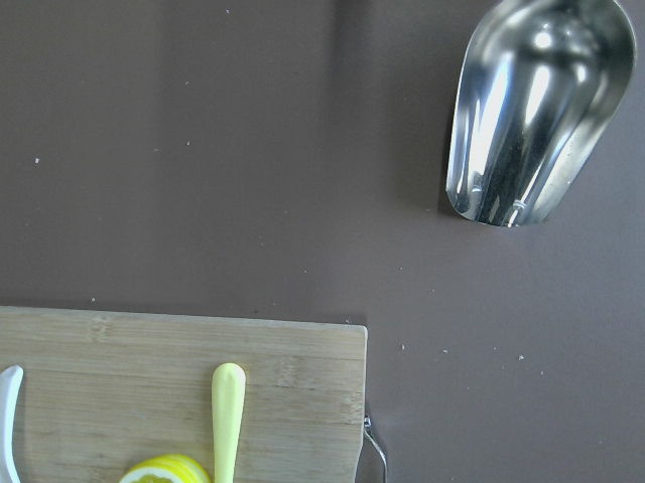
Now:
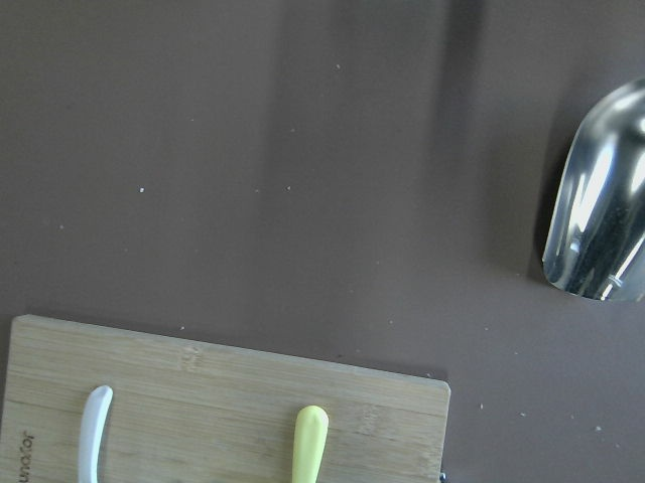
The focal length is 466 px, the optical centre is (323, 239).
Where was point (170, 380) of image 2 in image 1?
[82, 353]
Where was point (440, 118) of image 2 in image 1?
[336, 56]
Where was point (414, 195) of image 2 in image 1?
[316, 139]
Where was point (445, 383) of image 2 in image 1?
[363, 327]
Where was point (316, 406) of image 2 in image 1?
[232, 363]
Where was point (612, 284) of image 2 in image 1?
[517, 209]
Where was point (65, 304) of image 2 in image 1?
out of view
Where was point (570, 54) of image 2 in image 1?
out of view
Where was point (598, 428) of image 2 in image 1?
[521, 357]
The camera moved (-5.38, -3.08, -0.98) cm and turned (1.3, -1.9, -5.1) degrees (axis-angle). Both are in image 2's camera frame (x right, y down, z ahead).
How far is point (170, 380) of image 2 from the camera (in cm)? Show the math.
Same point in image 1: (82, 353)
Lens distortion: small
With the camera's turn undone = (82, 353) rotated by (-1.3, 1.9, 5.1) degrees = (91, 341)
Parallax in x = 91 - 170 = -79 px
Pixels from centre = 91 - 323 = -232 px
Depth = (focal length · move right - pixels from centre · move ahead) / parallax = (466 · (-5.38) - (-232) · (-0.98)) / (-79) = (-2507.08 - 227.36) / (-79) = -2734.44 / (-79) = 34.6 cm
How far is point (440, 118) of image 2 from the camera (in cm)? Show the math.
Same point in image 1: (336, 56)
Lens distortion: small
With the camera's turn undone = (336, 56) rotated by (-1.3, 1.9, 5.1) degrees = (367, 70)
Parallax in x = 367 - 440 = -73 px
Pixels from centre = 367 - 323 = 44 px
Depth = (focal length · move right - pixels from centre · move ahead) / parallax = (466 · (-5.38) - 44 · (-0.98)) / (-73) = (-2507.08 - (-43.12)) / (-73) = -2463.96 / (-73) = 33.8 cm
